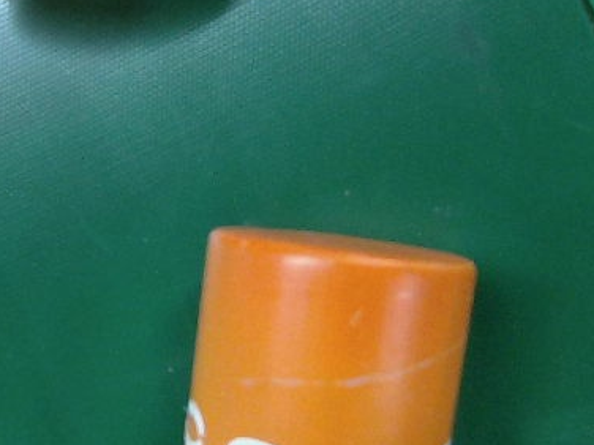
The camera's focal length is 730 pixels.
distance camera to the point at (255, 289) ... 11.7 cm.
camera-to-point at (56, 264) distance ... 15.1 cm.
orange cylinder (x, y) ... (324, 430)
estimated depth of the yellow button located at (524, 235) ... Not visible.
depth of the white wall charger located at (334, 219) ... Not in the image.
